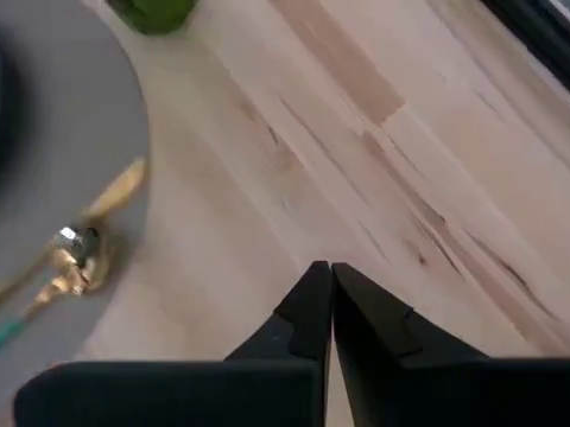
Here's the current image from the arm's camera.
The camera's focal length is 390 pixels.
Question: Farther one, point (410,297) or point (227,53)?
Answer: Point (227,53).

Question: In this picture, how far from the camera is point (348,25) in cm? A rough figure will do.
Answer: 29 cm.

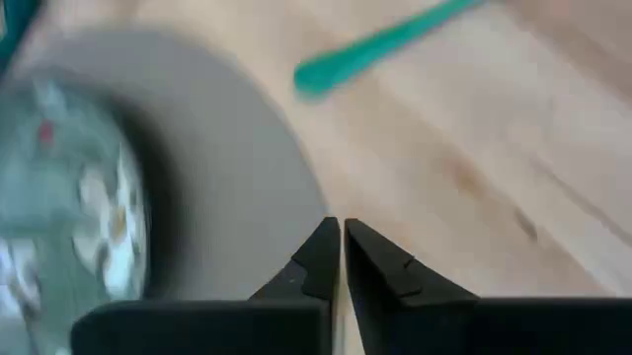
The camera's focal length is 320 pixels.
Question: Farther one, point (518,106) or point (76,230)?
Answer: Point (76,230).

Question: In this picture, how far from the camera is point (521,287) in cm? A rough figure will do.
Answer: 14 cm.

